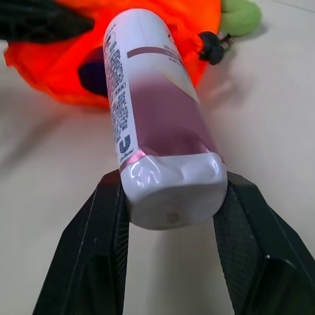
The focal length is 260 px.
* **the tube at pixel (152, 125) z distance from camera:** 8.0 centimetres.
* **the point at (164, 208) depth estimate:** 7.6 centimetres.
* **direct distance the point at (109, 188)–the tube at pixel (152, 125):** 2.3 centimetres.
* **depth of the point at (187, 133):** 8.0 centimetres.
* **measured distance the point at (164, 208) to the point at (187, 133):** 2.4 centimetres.
* **distance the point at (145, 96) to the point at (190, 187):** 3.6 centimetres.
* **camera proximity the point at (190, 187) vs the point at (166, 74):** The point at (190, 187).
